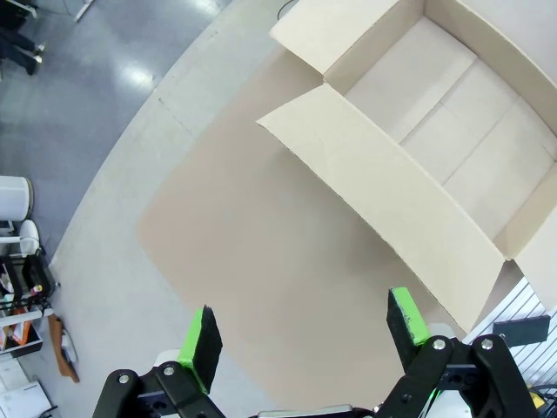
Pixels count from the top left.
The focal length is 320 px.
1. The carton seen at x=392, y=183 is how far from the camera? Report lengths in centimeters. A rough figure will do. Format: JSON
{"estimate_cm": 35}
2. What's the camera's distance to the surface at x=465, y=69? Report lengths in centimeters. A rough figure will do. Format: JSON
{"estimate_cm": 43}
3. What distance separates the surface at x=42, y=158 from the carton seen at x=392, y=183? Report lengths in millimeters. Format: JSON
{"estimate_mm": 2870}
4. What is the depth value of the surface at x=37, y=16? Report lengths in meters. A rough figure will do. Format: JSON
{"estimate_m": 2.44}
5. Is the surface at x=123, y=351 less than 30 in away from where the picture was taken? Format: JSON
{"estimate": false}
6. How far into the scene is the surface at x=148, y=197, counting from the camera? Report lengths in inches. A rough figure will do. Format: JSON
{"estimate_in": 67}
